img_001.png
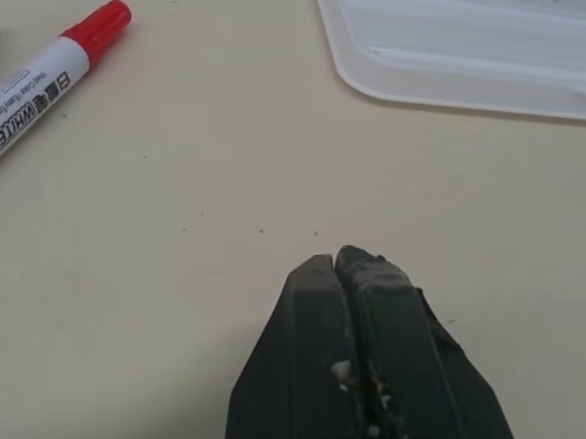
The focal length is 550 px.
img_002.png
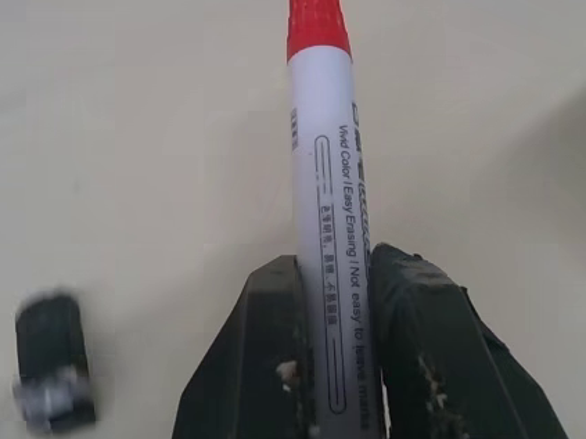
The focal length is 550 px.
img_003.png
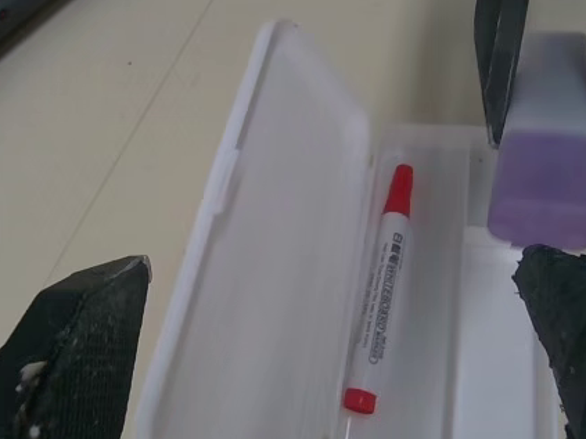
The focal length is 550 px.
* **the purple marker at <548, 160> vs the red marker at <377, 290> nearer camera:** The purple marker
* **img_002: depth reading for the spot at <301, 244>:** 4 inches
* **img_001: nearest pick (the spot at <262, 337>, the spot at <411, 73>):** The spot at <262, 337>
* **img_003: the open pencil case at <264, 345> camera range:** 8 inches
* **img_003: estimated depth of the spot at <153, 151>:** 13 inches
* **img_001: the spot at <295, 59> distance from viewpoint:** 8 inches
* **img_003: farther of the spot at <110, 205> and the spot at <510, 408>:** The spot at <110, 205>
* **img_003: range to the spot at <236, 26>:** 15 inches
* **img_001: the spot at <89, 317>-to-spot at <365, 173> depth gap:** 2 inches
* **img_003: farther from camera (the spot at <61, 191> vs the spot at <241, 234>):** The spot at <61, 191>
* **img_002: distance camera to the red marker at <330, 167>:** 4 inches
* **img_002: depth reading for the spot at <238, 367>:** 3 inches
